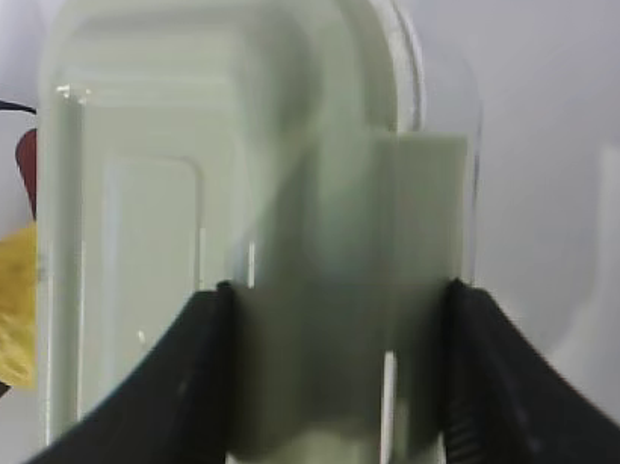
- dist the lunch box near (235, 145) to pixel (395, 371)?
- roughly 0.041 meters
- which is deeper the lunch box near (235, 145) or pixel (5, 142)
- Pixel (5, 142) lies farther out.
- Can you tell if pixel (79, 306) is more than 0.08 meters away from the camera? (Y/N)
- Y
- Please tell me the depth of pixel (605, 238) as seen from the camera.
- It's 0.162 meters away.
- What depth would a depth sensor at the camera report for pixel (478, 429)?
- Pixel (478, 429) sits about 0.091 meters away.
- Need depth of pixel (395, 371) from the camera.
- It's roughly 0.103 meters from the lens.
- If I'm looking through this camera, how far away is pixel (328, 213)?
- The depth is 0.103 meters.
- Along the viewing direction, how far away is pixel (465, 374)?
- Its depth is about 0.096 meters.
